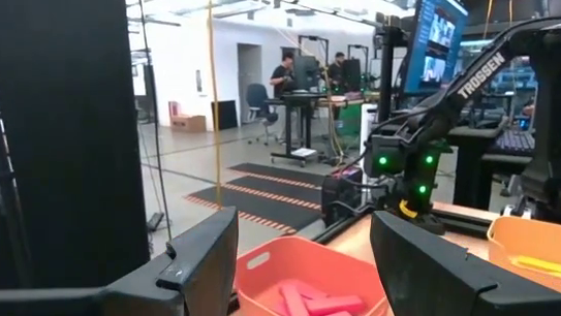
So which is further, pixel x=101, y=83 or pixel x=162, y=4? pixel x=162, y=4
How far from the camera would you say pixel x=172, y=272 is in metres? 0.06 m
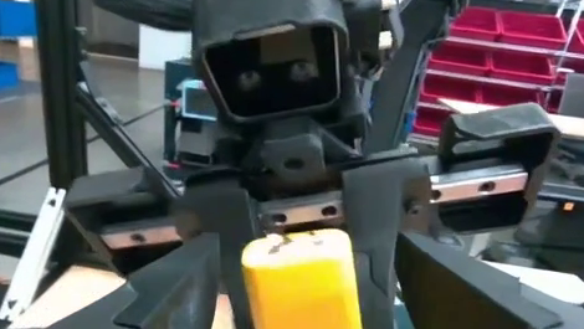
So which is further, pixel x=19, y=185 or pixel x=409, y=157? pixel x=19, y=185
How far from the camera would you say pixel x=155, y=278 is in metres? 0.07 m
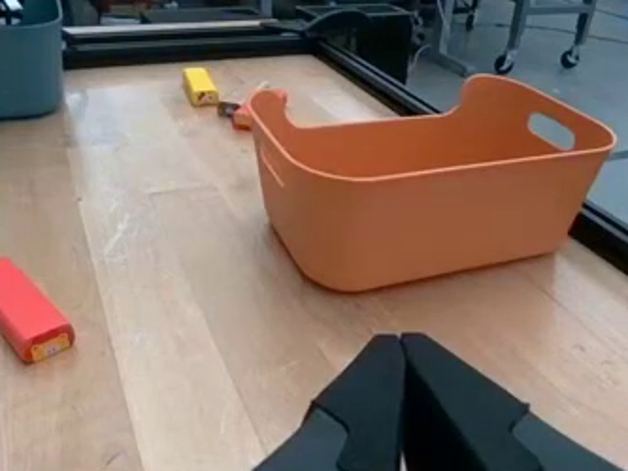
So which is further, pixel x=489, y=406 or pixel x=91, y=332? pixel x=91, y=332
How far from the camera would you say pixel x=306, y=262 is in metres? 0.34 m
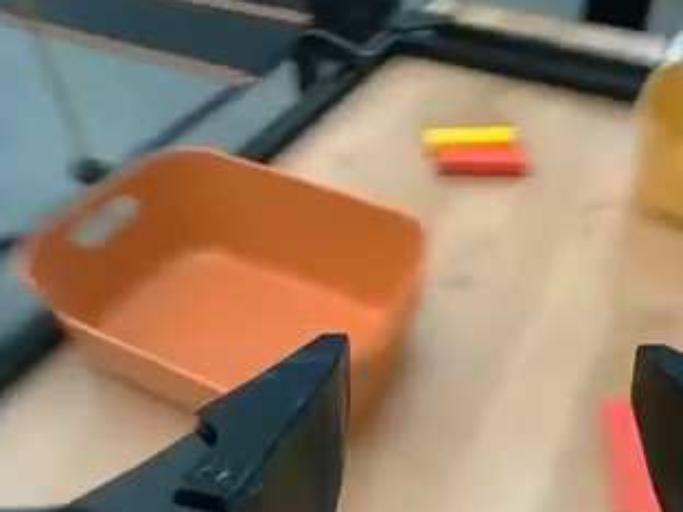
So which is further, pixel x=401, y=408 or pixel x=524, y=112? pixel x=524, y=112
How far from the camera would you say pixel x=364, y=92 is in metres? 0.71 m
